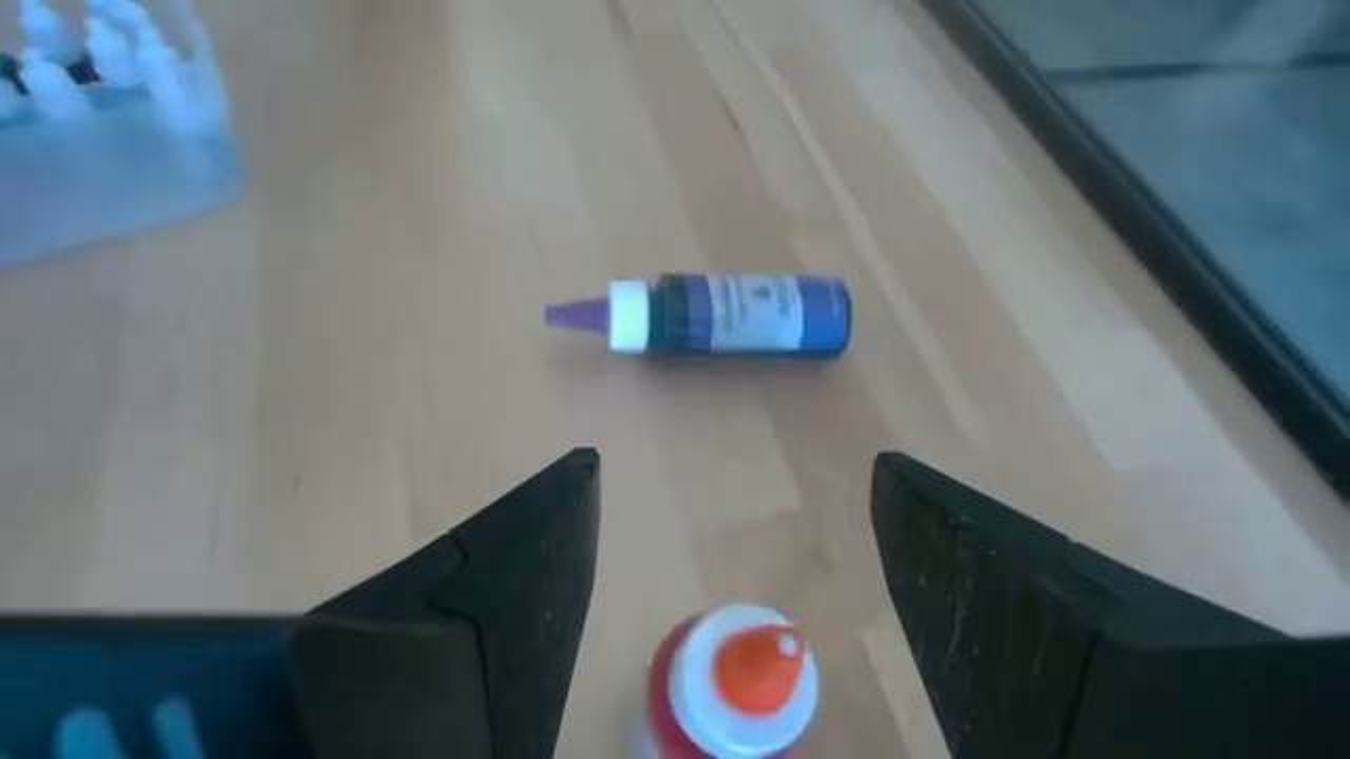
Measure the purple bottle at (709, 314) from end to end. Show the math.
Physical size: about 12.0 cm
Edges: (545, 312), (851, 317)
Apparent size = sqrt((851 - 545)^2 + (317 - 312)^2) = 306 px
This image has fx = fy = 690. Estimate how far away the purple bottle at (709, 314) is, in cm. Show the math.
Depth = focal length * physical size / apparent size = 690 * 12.0 / 306 = 27.1 cm
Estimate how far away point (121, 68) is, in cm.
28.0
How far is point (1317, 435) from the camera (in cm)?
30.8
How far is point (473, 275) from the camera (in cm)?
29.3
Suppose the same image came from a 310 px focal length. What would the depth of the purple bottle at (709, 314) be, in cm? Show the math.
Depth = focal length * physical size / apparent size = 310 * 12.0 / 306 = 12.2 cm
